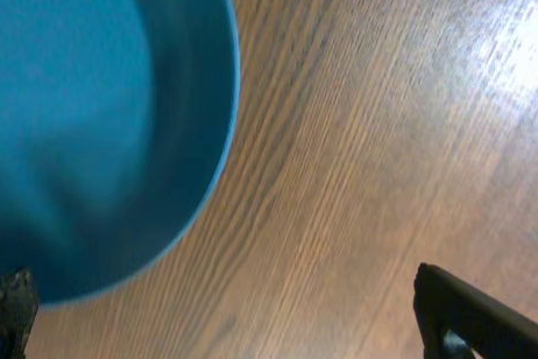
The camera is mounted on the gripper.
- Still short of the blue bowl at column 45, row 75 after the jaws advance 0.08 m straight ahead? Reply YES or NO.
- YES
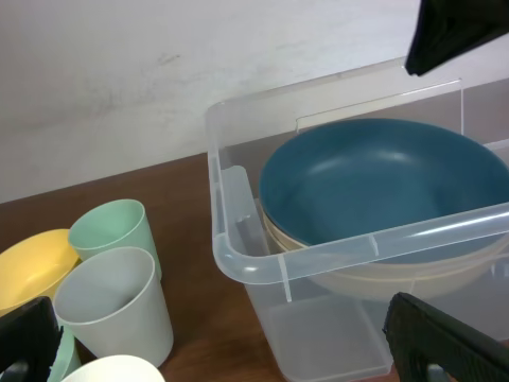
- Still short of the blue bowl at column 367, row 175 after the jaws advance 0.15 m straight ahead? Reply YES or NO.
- YES
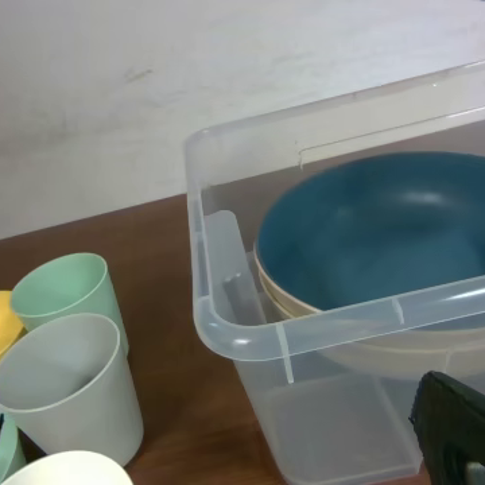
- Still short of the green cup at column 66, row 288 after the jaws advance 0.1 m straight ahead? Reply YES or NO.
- YES
